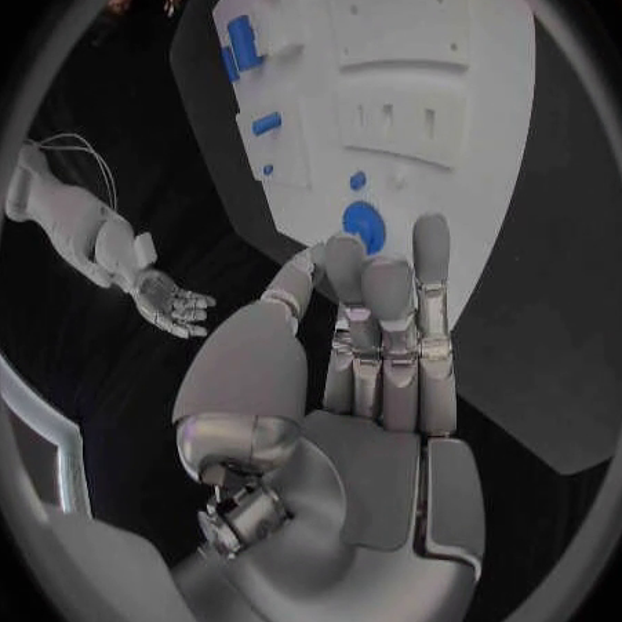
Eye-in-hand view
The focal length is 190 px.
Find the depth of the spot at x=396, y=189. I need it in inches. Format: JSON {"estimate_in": 6.3}
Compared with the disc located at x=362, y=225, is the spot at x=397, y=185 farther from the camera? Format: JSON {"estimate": false}
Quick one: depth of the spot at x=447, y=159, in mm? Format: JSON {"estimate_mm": 103}
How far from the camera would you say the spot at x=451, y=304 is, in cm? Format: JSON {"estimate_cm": 18.8}
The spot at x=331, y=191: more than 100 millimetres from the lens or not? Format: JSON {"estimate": true}
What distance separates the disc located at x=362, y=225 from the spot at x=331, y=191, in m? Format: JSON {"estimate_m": 0.064}
